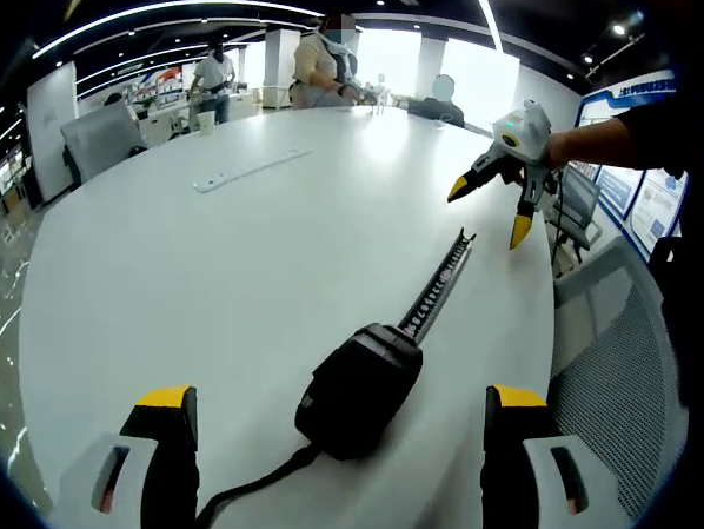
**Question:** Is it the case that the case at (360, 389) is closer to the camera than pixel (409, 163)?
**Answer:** yes

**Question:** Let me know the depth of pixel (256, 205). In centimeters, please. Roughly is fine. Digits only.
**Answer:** 36

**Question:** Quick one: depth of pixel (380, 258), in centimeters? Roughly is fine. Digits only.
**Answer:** 30

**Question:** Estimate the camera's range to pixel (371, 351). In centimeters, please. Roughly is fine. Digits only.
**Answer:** 11

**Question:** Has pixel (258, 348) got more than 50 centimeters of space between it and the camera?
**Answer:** no

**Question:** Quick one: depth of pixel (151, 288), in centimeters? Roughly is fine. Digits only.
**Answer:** 22

